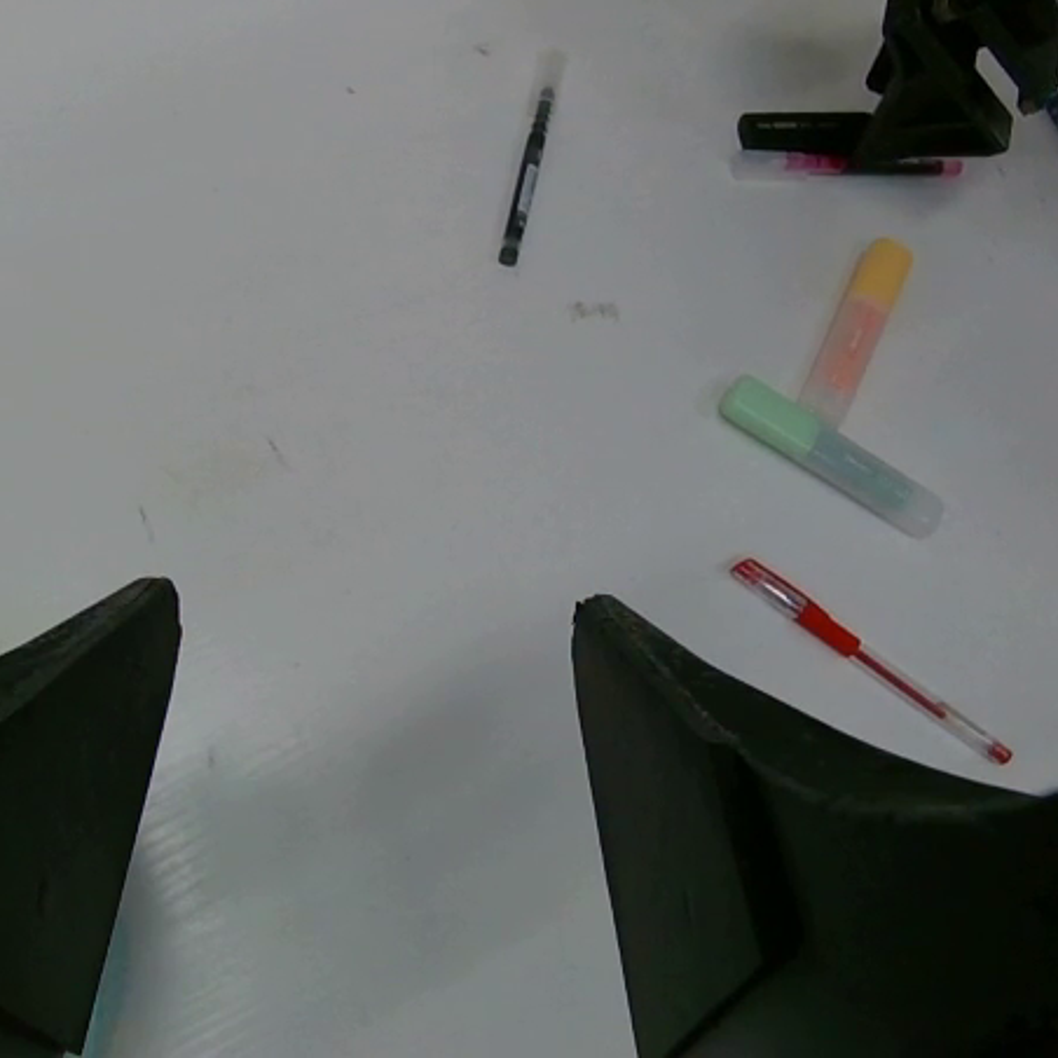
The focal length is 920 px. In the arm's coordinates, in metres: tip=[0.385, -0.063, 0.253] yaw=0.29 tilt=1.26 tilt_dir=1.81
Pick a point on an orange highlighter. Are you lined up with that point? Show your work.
Orange highlighter: at (883, 268)
Going straight down, the gripper lands at: (307, 761)
Gap right in the image ≈ 0.287 m
Gap up in the image ≈ 0.253 m
Image right, in the arm's axes = (cos(yaw), sin(yaw)) = (cos(0.29), sin(0.29)) = (0.958, 0.286)
Image up, in the arm's axes = (-sin(yaw), cos(yaw)) = (-0.286, 0.958)
Move = gap right × image right + gap up × image up = 0.287 × (0.958, 0.286) + 0.253 × (-0.286, 0.958) = (0.203, 0.324) m
Goal = tip + move = (0.385, -0.063) + (0.203, 0.324) = (0.588, 0.261) m
Length of the move = √(0.203² + 0.324²) = 0.382 m
Lined up (within 0.02 m)? 0.382 ≥ 0.02, so no
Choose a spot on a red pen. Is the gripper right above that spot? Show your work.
Red pen: at (768, 584)
Going straight down, the gripper lands at: (307, 761)
Gap right in the image ≈ 0.206 m
Gap up in the image ≈ 0.082 m
Image right, in the arm's axes = (cos(yaw), sin(yaw)) = (cos(0.29), sin(0.29)) = (0.958, 0.286)
Image up, in the arm's axes = (-sin(yaw), cos(yaw)) = (-0.286, 0.958)
Move = gap right × image right + gap up × image up = 0.206 × (0.958, 0.286) + 0.082 × (-0.286, 0.958) = (0.174, 0.137) m
Goal = tip + move = (0.385, -0.063) + (0.174, 0.137) = (0.559, 0.074) m
Length of the move = √(0.174² + 0.137²) = 0.221 m
Lined up (within 0.02 m)? 0.221 ≥ 0.02, so no
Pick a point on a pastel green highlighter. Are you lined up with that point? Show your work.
Pastel green highlighter: at (768, 415)
Going straight down, the gripper lands at: (307, 761)
Gap right in the image ≈ 0.210 m
Gap up in the image ≈ 0.162 m
Image right, in the arm's axes = (cos(yaw), sin(yaw)) = (cos(0.29), sin(0.29)) = (0.958, 0.286)
Image up, in the arm's axes = (-sin(yaw), cos(yaw)) = (-0.286, 0.958)
Move = gap right × image right + gap up × image up = 0.210 × (0.958, 0.286) + 0.162 × (-0.286, 0.958) = (0.155, 0.215) m
Goal = tip + move = (0.385, -0.063) + (0.155, 0.215) = (0.540, 0.152) m
Length of the move = √(0.155² + 0.215²) = 0.265 m
Lined up (within 0.02 m)? 0.265 ≥ 0.02, so no
